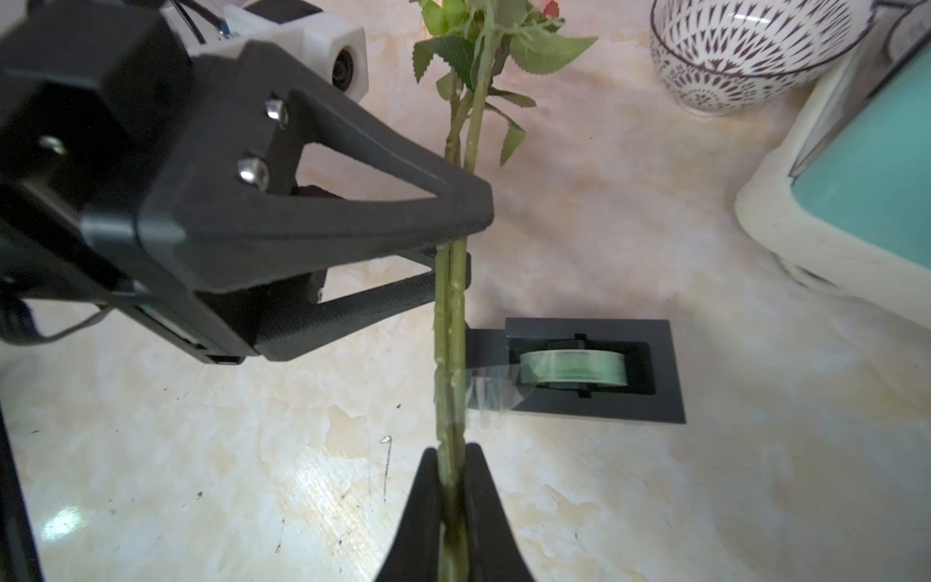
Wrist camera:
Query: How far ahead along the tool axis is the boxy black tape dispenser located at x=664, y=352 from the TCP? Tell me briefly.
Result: About 57 millimeters.
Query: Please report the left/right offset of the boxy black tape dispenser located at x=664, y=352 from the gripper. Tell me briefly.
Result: It comes to 95 millimeters right.
